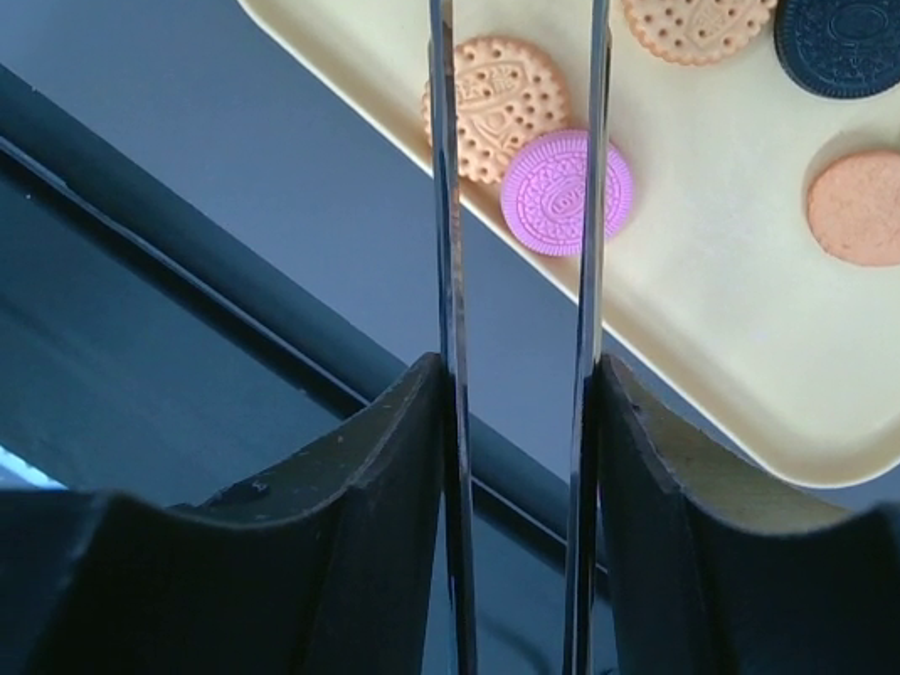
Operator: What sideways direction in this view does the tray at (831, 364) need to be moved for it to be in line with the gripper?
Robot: left
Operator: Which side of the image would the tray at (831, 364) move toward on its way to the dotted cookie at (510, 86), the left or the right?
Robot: left
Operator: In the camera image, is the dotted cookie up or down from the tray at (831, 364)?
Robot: up
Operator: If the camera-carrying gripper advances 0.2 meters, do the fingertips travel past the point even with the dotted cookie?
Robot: Yes
